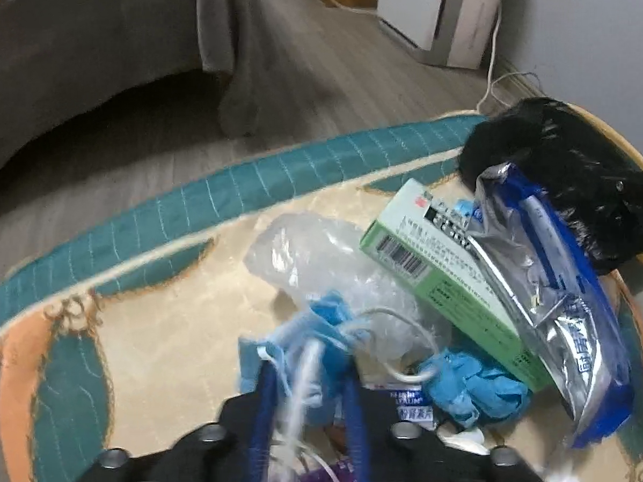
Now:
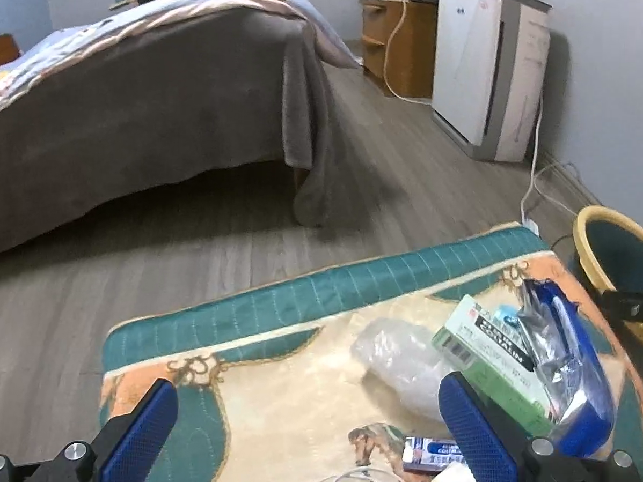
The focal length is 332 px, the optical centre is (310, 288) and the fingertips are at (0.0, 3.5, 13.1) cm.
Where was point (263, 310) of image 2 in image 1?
[147, 226]
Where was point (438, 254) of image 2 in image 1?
[374, 138]
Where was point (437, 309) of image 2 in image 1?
[374, 203]
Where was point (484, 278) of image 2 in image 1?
[436, 166]
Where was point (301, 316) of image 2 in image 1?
[190, 226]
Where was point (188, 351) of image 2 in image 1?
[64, 291]
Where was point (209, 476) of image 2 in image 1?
[96, 447]
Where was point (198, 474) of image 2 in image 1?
[86, 446]
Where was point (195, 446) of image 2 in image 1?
[78, 411]
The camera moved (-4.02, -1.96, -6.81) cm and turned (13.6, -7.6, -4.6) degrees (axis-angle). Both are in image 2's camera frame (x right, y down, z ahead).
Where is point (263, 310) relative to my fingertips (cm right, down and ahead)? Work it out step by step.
In image 1: (147, 226)
Lens distortion: too large to triangulate
Depth by eye ≈ 29.0 cm
Right of the camera = (x - centre x) · depth / focal length = (263 - 310) · 29.0 / 332 = -4.1 cm
Down from the camera = (y - centre y) · depth / focal length = (310 - 288) · 29.0 / 332 = 1.9 cm
From the fingertips = (right, down, depth) - fingertips = (-4.1, 1.9, 29.0) - (0.0, 3.5, 13.1) = (-4.1, -1.6, 15.9) cm
Would the fingertips close on that exact spot? no
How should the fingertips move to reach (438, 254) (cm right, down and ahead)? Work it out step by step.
In image 1: (374, 138)
Lens distortion: too large to triangulate
Depth by eye ≈ 31.7 cm
Right of the camera ≈ 13.0 cm
Down from the camera ≈ -3.4 cm
From the fingertips = (right, down, depth) - fingertips = (13.0, -3.4, 31.7) - (0.0, 3.5, 13.1) = (13.0, -6.9, 18.6) cm
Would the fingertips close on that exact spot? no
